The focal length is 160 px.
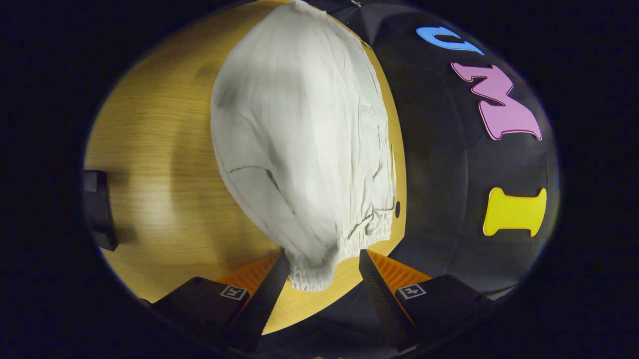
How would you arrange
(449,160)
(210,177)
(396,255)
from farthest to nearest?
(396,255), (449,160), (210,177)

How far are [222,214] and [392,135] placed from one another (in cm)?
47.7

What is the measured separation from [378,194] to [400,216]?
0.25m

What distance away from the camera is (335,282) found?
0.649 feet

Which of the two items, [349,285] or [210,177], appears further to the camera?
[349,285]

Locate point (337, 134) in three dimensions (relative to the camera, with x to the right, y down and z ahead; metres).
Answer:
(0.023, -0.074, 0.203)

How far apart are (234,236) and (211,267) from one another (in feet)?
0.13

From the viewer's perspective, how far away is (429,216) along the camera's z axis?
458 mm

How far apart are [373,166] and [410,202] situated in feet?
1.19

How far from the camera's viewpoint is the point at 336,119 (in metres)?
0.20

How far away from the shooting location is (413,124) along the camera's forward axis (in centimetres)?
50.7

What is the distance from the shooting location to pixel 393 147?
41.6 centimetres

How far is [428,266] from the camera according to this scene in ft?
1.35

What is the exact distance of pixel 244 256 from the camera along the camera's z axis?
113 mm

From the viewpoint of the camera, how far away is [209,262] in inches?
3.52

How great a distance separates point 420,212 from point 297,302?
0.53 m

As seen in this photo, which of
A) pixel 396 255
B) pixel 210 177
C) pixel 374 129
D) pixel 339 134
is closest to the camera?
pixel 210 177

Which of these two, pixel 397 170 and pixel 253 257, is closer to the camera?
pixel 253 257

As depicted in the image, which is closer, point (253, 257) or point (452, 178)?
point (253, 257)

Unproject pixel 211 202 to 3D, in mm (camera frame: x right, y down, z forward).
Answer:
(-81, 16, 99)

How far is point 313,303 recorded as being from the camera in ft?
0.54

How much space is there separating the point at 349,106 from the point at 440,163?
41.1cm

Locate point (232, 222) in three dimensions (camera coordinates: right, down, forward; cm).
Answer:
(-7.0, 3.5, 11.0)
